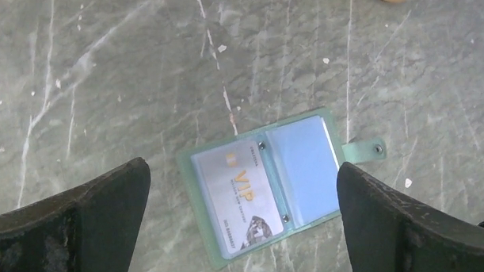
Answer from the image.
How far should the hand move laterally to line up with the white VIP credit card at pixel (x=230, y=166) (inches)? Estimate: 0.7 inches to the left.
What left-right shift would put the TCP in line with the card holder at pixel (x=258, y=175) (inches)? 0.3 inches to the right, roughly.
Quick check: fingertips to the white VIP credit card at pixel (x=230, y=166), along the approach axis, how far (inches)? About 3.2 inches, forward only.
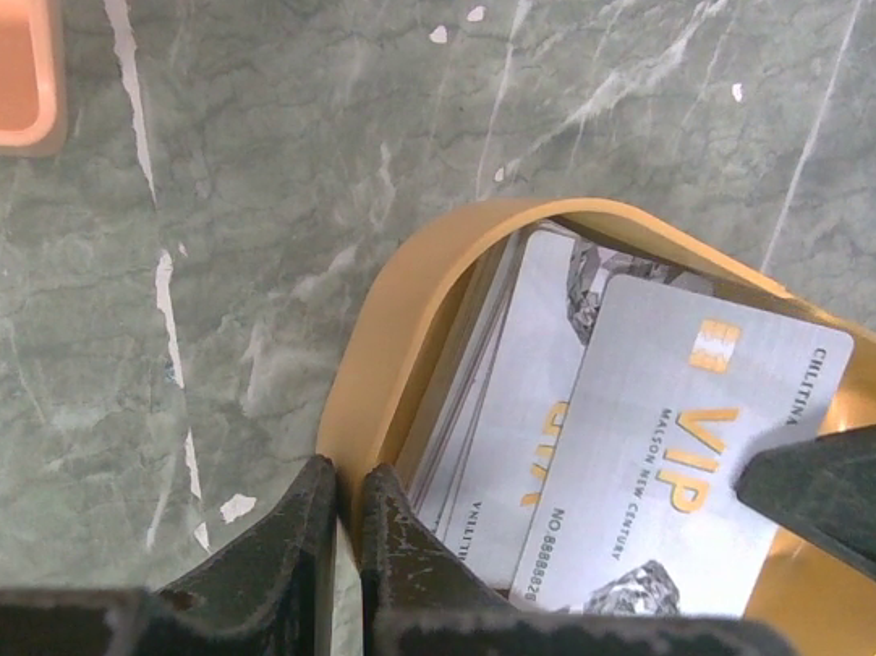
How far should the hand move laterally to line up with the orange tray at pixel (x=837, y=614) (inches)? Estimate: 5.6 inches to the right.
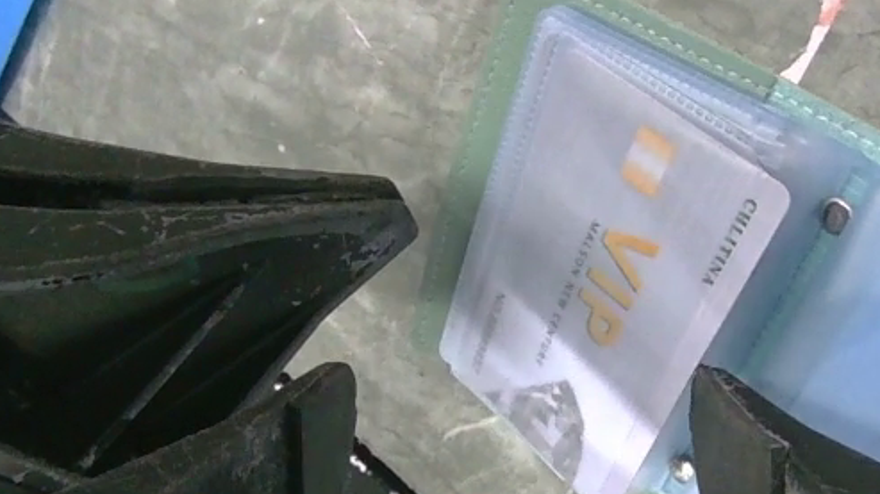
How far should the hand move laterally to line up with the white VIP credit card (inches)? Estimate: 0.8 inches to the right.
